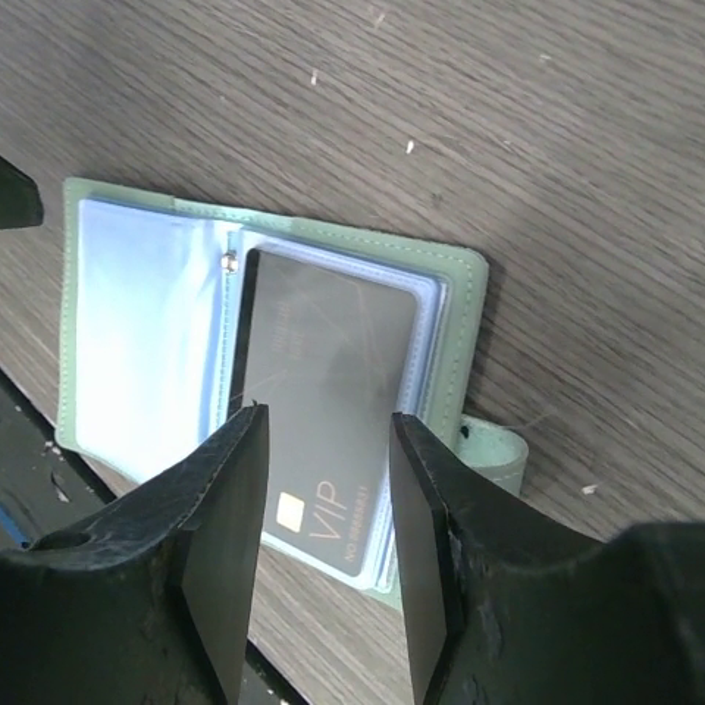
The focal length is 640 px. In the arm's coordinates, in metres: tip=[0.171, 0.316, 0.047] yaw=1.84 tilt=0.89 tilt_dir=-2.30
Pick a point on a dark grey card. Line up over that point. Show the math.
Dark grey card: at (329, 322)
Going straight down, the gripper lands at: (373, 406)
Error right in the picture: about -0.010 m
Error up in the picture: about 0.023 m
Picture right, in the arm's axes = (cos(yaw), sin(yaw)) = (cos(1.84), sin(1.84)) = (-0.266, 0.964)
Picture up, in the arm's axes = (-sin(yaw), cos(yaw)) = (-0.964, -0.266)
Move = error right * picture right + error up * picture up = -0.010 * (-0.266, 0.964) + 0.023 * (-0.964, -0.266) = (-0.020, -0.016) m
New position = tip + move = (0.171, 0.316) + (-0.020, -0.016) = (0.151, 0.300) m
Distance to move = sqrt((-0.020)^2 + (-0.016)^2) = 0.026 m
Lined up to begin with (within 0.02 m)? 0.026 >= 0.02, so no
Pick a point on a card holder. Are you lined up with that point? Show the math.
Card holder: at (152, 319)
Going straight down, the gripper lands at: (373, 406)
Error right in the picture: about -0.082 m
Error up in the picture: about 0.018 m
Picture right, in the arm's axes = (cos(yaw), sin(yaw)) = (cos(1.84), sin(1.84)) = (-0.266, 0.964)
Picture up, in the arm's axes = (-sin(yaw), cos(yaw)) = (-0.964, -0.266)
Move = error right * picture right + error up * picture up = -0.082 * (-0.266, 0.964) + 0.018 * (-0.964, -0.266) = (0.004, -0.084) m
New position = tip + move = (0.171, 0.316) + (0.004, -0.084) = (0.175, 0.232) m
Distance to move = sqrt(0.004^2 + (-0.084)^2) = 0.084 m
Lined up (within 0.02 m)? 0.084 >= 0.02, so no
